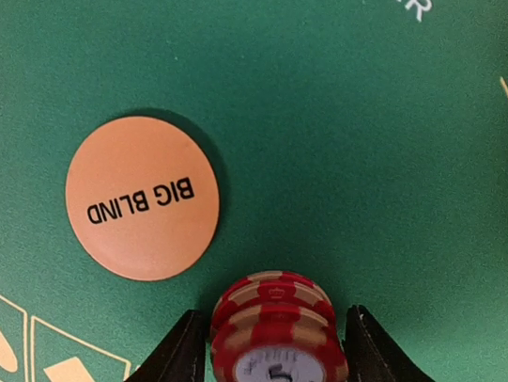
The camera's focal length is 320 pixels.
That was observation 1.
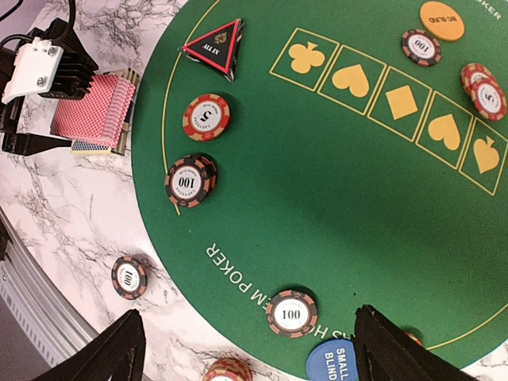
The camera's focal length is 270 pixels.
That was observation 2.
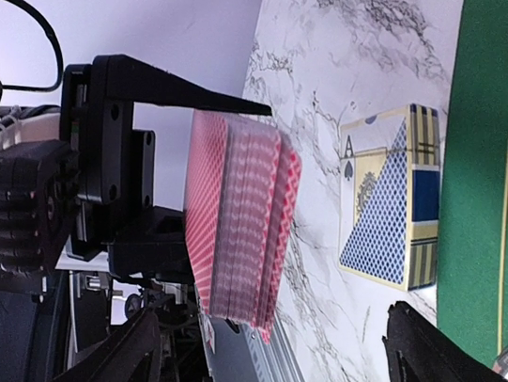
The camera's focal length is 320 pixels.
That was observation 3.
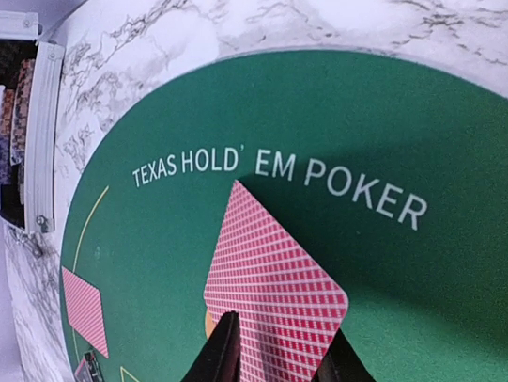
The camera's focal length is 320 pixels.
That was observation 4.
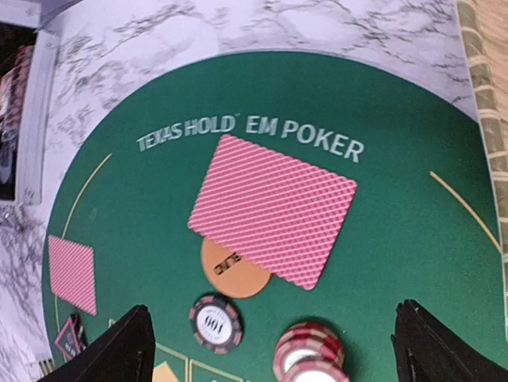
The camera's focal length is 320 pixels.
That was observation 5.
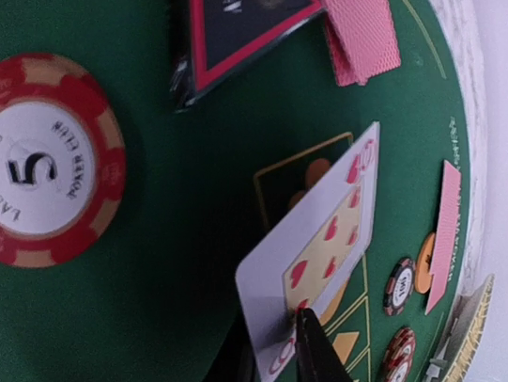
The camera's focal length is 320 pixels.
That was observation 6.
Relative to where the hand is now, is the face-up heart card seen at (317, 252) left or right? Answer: right
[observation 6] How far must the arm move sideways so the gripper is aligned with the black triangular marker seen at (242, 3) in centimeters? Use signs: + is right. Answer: -0.9
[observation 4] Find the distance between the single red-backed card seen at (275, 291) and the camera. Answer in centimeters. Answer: 9.1
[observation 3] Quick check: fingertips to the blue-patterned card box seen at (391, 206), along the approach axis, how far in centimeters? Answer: 6.5
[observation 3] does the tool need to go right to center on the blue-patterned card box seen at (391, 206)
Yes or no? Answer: yes
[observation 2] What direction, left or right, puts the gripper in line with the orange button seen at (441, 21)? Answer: right
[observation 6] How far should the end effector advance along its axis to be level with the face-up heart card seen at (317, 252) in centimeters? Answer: 1.3
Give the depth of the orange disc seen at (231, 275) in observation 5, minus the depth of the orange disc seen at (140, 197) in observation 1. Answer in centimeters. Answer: 9.7
